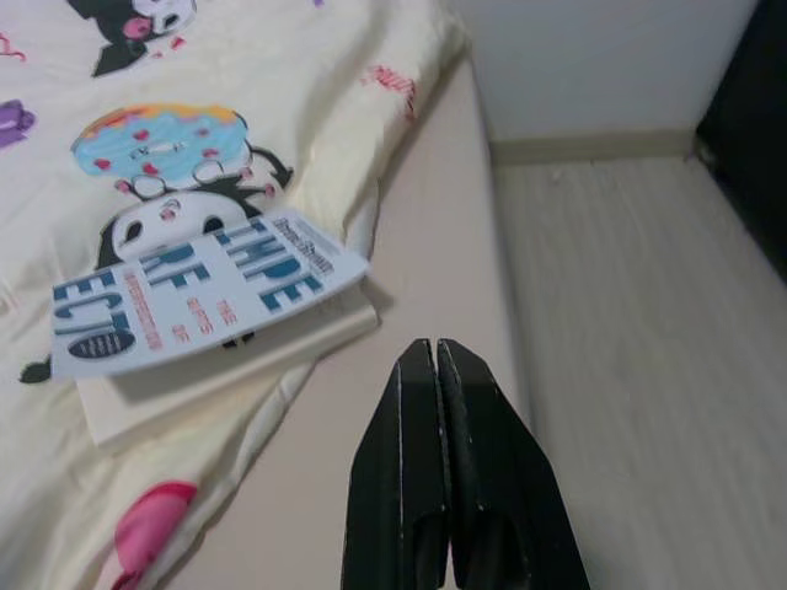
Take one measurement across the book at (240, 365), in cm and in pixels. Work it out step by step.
True size: about 19.4 cm
Endpoints: (86, 418), (377, 319)
Size in the image = sqrt((377 - 86)^2 + (418 - 319)^2) = 307 px
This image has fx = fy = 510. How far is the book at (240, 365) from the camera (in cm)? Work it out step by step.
Distance from the camera = focal length * true size / size in the image = 510 * 19.4 / 307 = 32.2 cm
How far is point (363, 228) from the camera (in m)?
0.424
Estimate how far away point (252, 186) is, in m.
0.434
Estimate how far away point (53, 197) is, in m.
0.407
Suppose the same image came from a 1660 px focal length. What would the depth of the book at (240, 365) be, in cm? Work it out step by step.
Distance from the camera = focal length * true size / size in the image = 1660 * 19.4 / 307 = 104.9 cm
